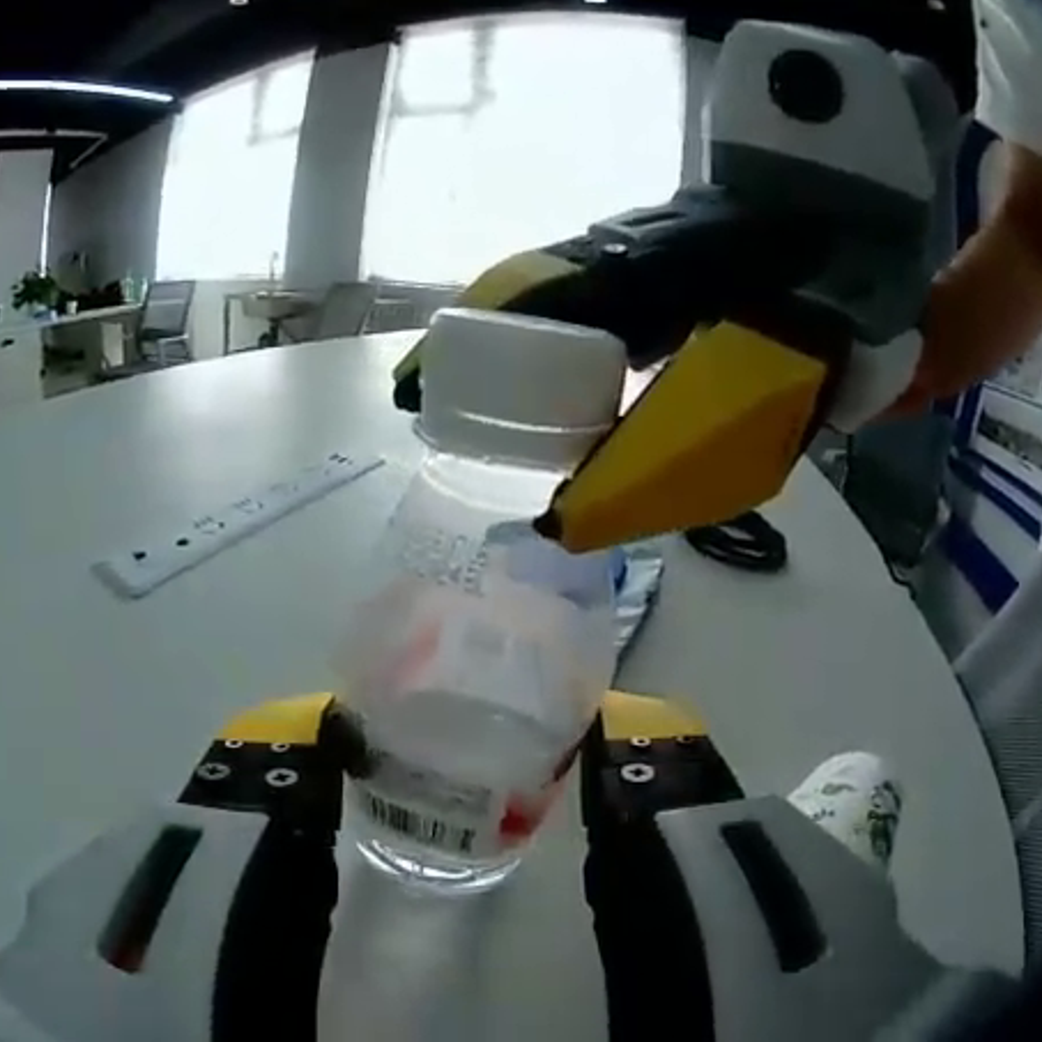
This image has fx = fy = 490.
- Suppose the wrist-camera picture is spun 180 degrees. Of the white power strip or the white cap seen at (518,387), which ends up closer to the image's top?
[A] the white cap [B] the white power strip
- B
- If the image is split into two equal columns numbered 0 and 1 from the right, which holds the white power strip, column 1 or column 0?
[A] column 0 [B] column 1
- B
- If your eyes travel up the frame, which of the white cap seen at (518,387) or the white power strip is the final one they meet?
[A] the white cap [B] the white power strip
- A
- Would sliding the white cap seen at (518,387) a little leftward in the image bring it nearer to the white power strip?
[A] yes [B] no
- A
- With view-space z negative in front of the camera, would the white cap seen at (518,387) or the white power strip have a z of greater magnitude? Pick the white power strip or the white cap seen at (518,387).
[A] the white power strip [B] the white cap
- A
